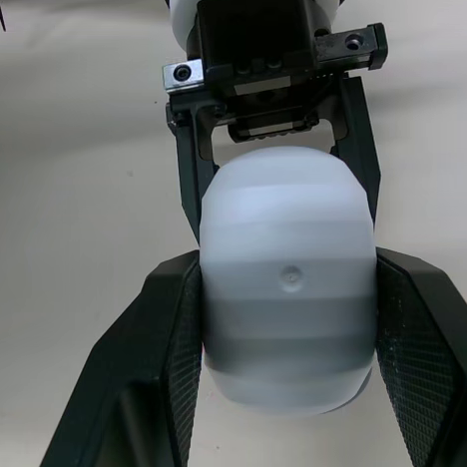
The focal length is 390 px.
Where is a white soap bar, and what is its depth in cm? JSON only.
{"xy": [288, 252], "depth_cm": 8.2}
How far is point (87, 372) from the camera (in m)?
0.062
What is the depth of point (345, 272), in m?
0.084
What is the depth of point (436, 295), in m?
0.068
